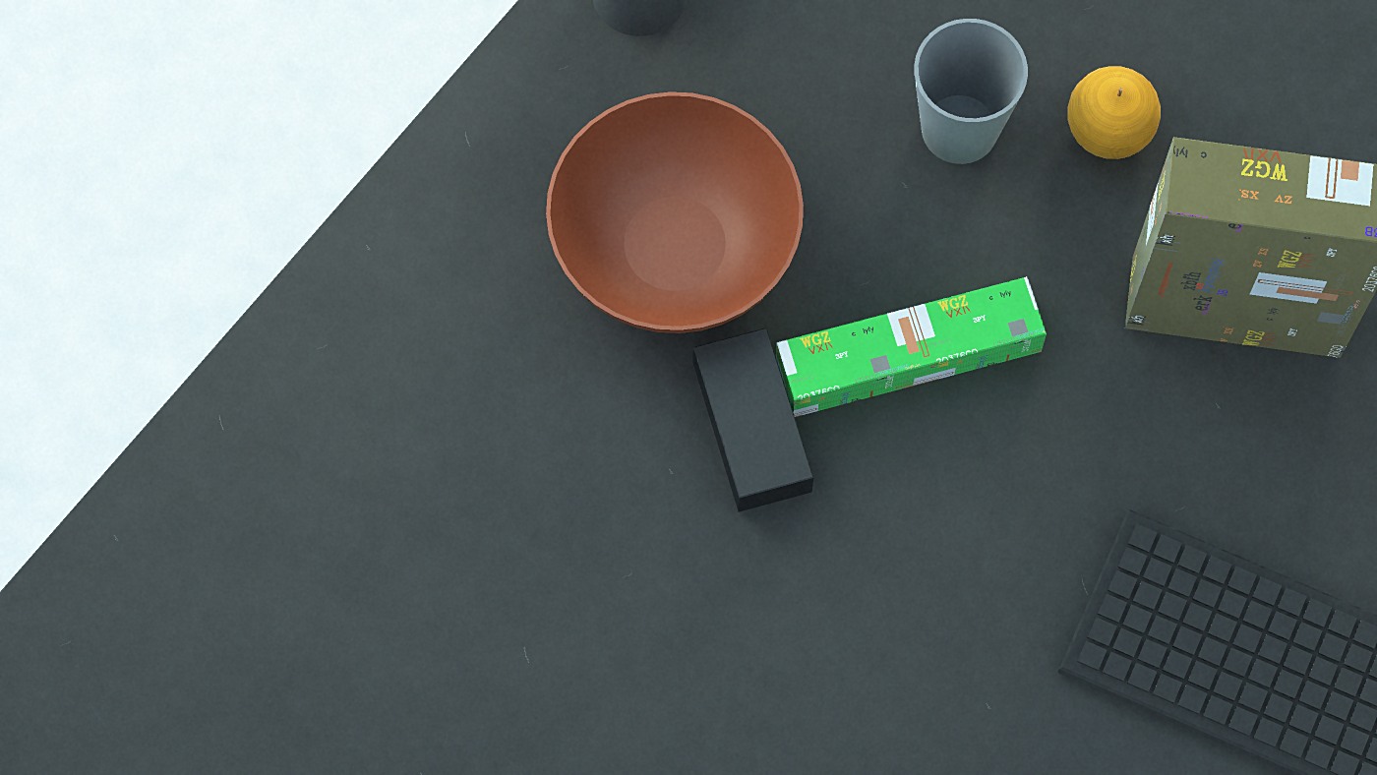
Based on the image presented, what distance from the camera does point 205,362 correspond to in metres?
2.495

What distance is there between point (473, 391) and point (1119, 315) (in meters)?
0.477

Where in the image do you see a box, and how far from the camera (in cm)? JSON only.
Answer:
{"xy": [752, 420], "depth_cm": 244.4}

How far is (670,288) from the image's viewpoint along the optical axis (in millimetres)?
2511

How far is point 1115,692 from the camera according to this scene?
7.880 ft

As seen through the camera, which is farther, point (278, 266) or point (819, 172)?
point (278, 266)

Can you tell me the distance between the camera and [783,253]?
2478 mm

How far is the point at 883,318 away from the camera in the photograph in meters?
2.466

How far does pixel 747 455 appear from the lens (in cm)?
243.5

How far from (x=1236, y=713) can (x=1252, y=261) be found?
0.318 meters

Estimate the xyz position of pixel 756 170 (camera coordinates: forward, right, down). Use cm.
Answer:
(251.1, 5.0, -15.9)

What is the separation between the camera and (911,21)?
258.8 centimetres

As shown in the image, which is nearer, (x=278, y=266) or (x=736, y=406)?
(x=736, y=406)

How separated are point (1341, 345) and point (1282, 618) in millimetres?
209

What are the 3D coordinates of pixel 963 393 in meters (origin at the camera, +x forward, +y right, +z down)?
(2.489, 0.200, 0.005)

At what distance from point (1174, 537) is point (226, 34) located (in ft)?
5.018

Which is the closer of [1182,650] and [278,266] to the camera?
[1182,650]

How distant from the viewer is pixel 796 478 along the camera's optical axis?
243.0 cm
